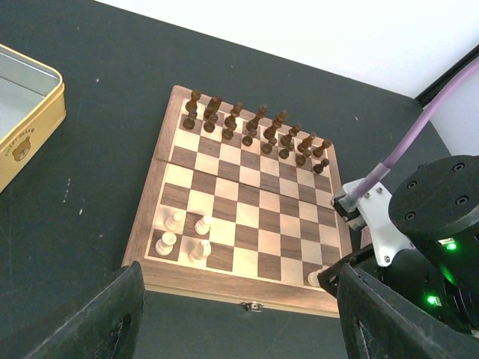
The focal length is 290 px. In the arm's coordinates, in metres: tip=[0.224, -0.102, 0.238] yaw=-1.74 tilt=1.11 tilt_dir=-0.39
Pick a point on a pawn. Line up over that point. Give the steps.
Pawn: at (163, 247)
Where the gripper would land: (140, 348)
Error right in the picture ≈ 0.000 m
Error up in the picture ≈ 0.085 m
Picture right, in the arm's axes = (cos(yaw), sin(yaw)) = (cos(-1.74), sin(-1.74)) = (-0.168, -0.986)
Picture up, in the arm's axes = (-sin(yaw), cos(yaw)) = (0.986, -0.168)
Move = error right × picture right + error up × picture up = 0.000 × (-0.168, -0.986) + 0.085 × (0.986, -0.168) = (0.084, -0.014) m
Target = tip + move = (0.224, -0.102) + (0.084, -0.014) = (0.308, -0.116) m
Distance to move = √(0.084² + (-0.014)²) = 0.085 m
Lined up already (within 0.02 m)? 0.085 ≥ 0.02, so no
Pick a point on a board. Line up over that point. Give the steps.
Board: at (277, 231)
Where the gripper would land: (140, 348)
Error right in the picture ≈ 0.137 m
Error up in the picture ≈ 0.136 m
Picture right, in the arm's axes = (cos(yaw), sin(yaw)) = (cos(-1.74), sin(-1.74)) = (-0.168, -0.986)
Picture up, in the arm's axes = (-sin(yaw), cos(yaw)) = (0.986, -0.168)
Move = error right × picture right + error up × picture up = 0.137 × (-0.168, -0.986) + 0.136 × (0.986, -0.168) = (0.111, -0.158) m
Target = tip + move = (0.224, -0.102) + (0.111, -0.158) = (0.335, -0.260) m
Distance to move = √(0.111² + (-0.158)²) = 0.193 m
Lined up already (within 0.02 m)? 0.193 ≥ 0.02, so no
